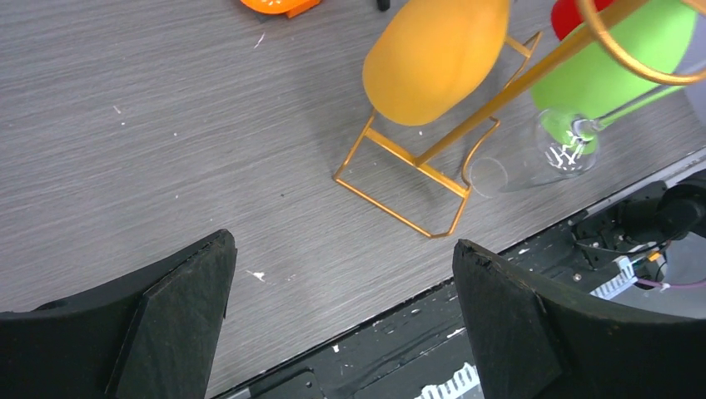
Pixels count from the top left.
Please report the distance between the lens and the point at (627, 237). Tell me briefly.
The point at (627, 237) sits about 52.0 cm away.
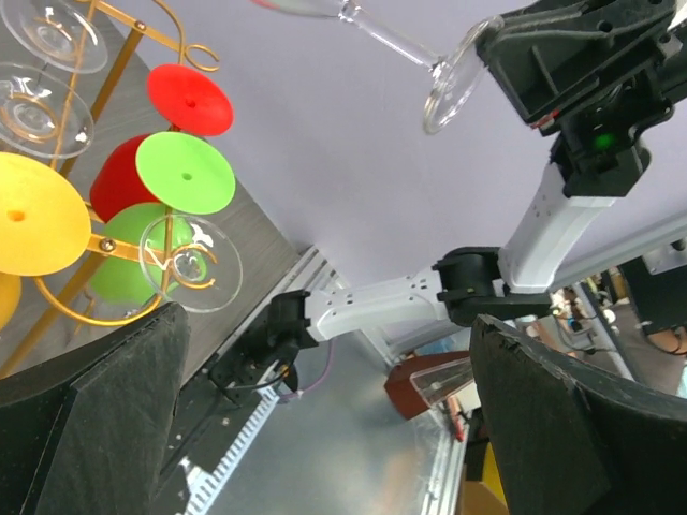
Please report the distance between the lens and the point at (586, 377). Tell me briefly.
The point at (586, 377) sits about 8.9 cm away.
